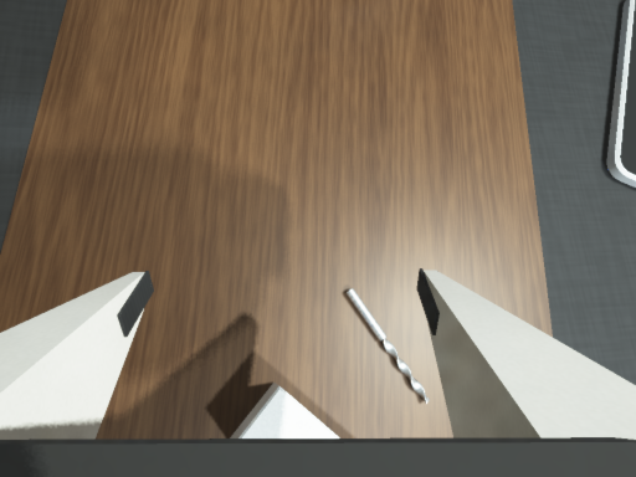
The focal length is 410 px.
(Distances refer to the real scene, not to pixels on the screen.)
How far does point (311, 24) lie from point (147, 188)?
0.123 m

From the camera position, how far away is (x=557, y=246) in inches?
8.34

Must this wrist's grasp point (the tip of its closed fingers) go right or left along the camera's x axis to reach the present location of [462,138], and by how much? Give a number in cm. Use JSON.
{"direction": "right", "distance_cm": 8.6}

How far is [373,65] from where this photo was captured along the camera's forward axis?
0.218 metres

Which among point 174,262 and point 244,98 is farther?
point 244,98

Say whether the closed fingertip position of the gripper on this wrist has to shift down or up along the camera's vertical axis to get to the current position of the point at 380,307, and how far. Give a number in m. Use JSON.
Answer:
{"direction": "down", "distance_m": 0.020}

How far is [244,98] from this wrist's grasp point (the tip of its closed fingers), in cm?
12.2

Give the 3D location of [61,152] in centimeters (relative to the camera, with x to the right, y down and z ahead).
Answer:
(-11.0, -3.7, 17.4)

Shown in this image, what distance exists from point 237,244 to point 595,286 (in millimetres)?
183

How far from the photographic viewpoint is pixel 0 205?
0.165m

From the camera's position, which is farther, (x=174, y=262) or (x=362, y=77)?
(x=362, y=77)

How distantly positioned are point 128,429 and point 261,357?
0.055m

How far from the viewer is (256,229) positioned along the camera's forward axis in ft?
0.594

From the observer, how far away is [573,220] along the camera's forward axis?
8.60 inches

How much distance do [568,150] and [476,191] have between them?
0.069 metres

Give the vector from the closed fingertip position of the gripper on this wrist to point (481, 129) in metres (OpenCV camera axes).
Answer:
(0.097, -0.070, 0.112)

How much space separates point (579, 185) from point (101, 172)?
0.244 metres

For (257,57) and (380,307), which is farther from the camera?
(257,57)

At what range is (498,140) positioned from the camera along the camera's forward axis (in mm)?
220

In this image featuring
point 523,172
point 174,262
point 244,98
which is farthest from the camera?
point 523,172

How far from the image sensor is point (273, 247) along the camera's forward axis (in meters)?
0.180

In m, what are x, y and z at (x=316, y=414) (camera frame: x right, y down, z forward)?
(-0.001, 0.071, 0.165)

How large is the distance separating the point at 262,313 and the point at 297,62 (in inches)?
5.05

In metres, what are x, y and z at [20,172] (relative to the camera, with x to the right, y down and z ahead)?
(-0.125, -0.028, 0.170)

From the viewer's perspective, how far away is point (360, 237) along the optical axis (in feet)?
0.622

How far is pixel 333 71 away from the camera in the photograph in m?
0.212

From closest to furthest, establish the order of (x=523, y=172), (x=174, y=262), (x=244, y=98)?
(x=174, y=262) < (x=244, y=98) < (x=523, y=172)
